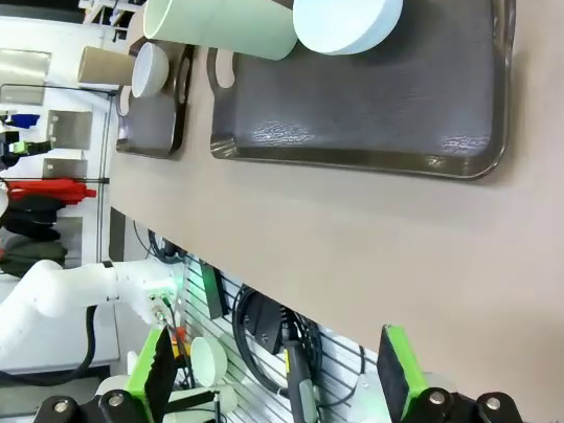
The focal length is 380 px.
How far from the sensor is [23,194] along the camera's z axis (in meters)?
3.310

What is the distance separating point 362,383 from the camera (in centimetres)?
51.2

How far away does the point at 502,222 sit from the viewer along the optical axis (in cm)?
24.8

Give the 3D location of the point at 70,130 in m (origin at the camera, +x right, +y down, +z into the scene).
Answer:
(-2.285, -0.906, 3.647)

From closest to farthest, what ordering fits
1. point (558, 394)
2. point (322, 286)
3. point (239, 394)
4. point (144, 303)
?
point (558, 394) < point (322, 286) < point (239, 394) < point (144, 303)

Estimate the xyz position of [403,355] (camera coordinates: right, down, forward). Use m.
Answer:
(0.039, 0.045, 0.110)

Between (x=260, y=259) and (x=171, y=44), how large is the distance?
0.513 meters

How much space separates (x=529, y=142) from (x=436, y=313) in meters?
0.153

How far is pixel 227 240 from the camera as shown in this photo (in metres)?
0.535

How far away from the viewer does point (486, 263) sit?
257 millimetres

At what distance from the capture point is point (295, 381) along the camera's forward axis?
0.564m

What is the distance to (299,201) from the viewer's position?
0.418 m

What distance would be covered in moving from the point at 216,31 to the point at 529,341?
0.388m

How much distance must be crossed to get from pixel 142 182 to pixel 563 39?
2.665 ft

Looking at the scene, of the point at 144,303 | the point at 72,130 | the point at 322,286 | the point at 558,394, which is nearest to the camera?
the point at 558,394

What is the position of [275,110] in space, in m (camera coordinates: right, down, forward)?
(-0.007, -0.120, 0.444)

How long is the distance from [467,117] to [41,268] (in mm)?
934

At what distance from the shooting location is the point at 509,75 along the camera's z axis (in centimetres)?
21.6

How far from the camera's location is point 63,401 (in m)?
0.087

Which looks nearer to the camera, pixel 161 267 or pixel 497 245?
pixel 497 245

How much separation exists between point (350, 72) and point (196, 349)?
0.699 meters

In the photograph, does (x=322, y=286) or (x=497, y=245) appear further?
(x=322, y=286)

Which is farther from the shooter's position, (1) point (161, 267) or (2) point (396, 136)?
(1) point (161, 267)
